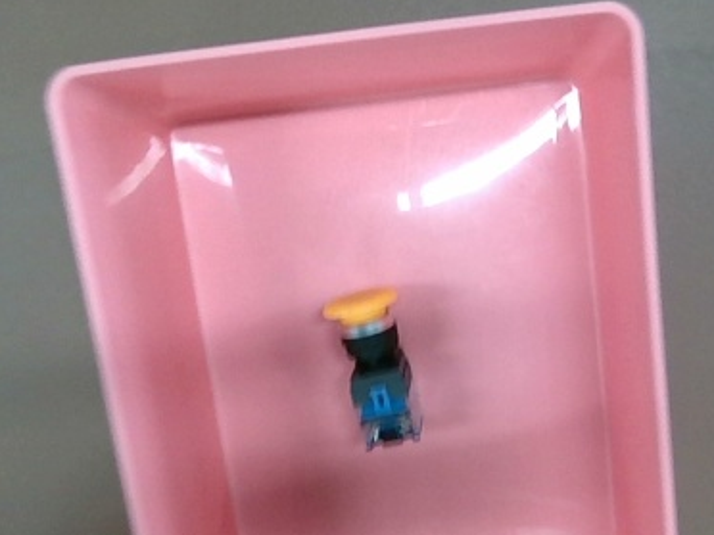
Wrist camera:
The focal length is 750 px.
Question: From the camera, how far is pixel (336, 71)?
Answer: 34.6 centimeters

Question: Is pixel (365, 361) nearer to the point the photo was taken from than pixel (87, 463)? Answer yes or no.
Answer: yes

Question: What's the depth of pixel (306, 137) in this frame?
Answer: 40.6 centimeters

